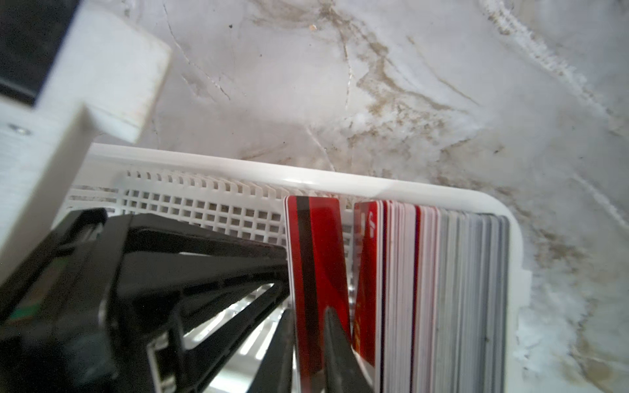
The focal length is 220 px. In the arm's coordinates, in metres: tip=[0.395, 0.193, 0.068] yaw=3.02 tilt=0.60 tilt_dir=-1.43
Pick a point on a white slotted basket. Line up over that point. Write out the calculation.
White slotted basket: at (221, 194)
Going straight down, the gripper lands at: (311, 321)
Gap right in the picture ≈ -0.073 m
Gap up in the picture ≈ 0.059 m
Picture right, in the arm's axes = (cos(yaw), sin(yaw)) = (cos(3.02), sin(3.02)) = (-0.993, 0.121)
Picture up, in the arm's axes = (-sin(yaw), cos(yaw)) = (-0.121, -0.993)
Move = gap right × picture right + gap up × picture up = -0.073 × (-0.993, 0.121) + 0.059 × (-0.121, -0.993) = (0.065, -0.067) m
Goal = tip + move = (0.395, 0.193) + (0.065, -0.067) = (0.460, 0.126) m
Distance to move = √(0.065² + (-0.067)²) = 0.093 m
Already lined up (within 0.02 m)? 0.093 ≥ 0.02, so no
